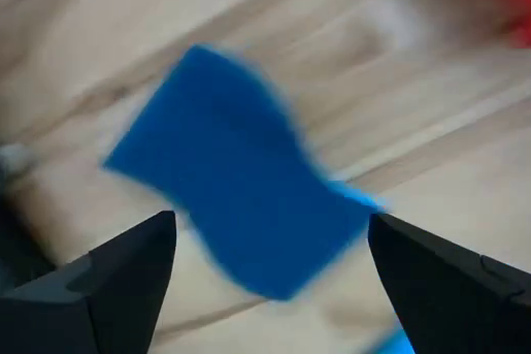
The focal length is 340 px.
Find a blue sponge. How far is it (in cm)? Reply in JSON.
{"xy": [240, 210], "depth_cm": 15.3}
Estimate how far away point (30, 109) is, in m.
0.14
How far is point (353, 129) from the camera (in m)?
0.15
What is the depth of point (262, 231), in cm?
15.9
